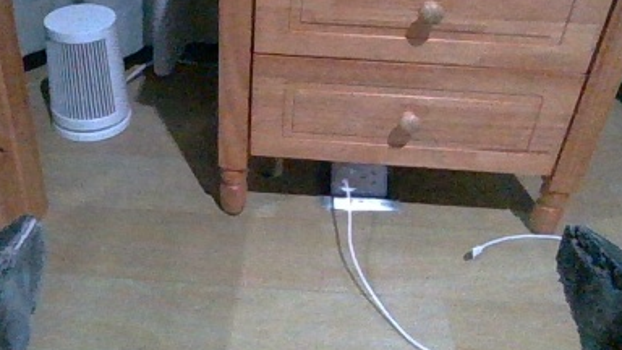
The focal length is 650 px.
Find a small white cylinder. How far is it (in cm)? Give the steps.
Position in the image: (89, 106)
Endpoints: (73, 5), (95, 139)
Apparent span = sqrt((95 - 73)**2 + (139 - 5)**2) = 136 px
Actual span ~ 20.7 cm
Depth = focal length * actual span / apparent span = 650 * 20.7 / 136 = 98.9 cm
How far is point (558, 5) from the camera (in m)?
0.678
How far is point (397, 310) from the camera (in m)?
0.743
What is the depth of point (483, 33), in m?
0.702
